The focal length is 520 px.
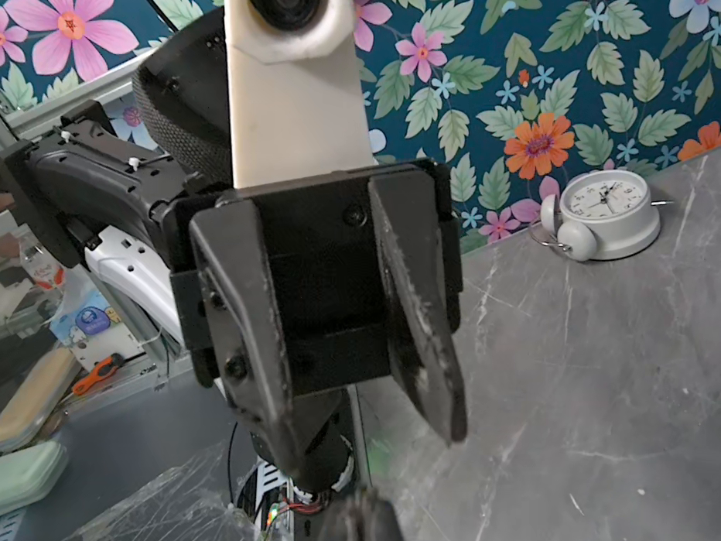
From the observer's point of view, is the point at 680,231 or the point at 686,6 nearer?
the point at 680,231

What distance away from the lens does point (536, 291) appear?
64.6 centimetres

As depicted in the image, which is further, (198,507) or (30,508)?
(30,508)

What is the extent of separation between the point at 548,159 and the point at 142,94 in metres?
0.668

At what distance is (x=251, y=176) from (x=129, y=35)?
56.0 cm

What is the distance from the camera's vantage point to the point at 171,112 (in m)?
0.232

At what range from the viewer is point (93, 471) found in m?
0.700

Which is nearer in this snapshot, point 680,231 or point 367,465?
point 367,465

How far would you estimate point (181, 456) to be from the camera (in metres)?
0.660

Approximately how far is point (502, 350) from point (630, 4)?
0.467 meters

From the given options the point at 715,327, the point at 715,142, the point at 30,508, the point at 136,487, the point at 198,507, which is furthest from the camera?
the point at 715,142

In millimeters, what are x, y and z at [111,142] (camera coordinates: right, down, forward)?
(-193, -95, 401)

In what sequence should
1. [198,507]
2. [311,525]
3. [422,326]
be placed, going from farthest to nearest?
1. [198,507]
2. [422,326]
3. [311,525]

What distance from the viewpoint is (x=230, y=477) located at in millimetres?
605

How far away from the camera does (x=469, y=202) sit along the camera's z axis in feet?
2.609

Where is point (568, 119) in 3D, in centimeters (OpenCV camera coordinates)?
(30.3, -20.7, 74.5)

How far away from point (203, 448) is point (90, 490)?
15.9 cm

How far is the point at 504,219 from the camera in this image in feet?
2.673

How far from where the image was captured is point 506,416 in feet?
1.755

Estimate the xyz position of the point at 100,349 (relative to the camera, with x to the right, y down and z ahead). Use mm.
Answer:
(-429, 120, 874)

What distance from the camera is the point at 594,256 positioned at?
0.640m

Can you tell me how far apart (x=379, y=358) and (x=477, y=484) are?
0.356 metres

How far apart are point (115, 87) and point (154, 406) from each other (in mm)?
413
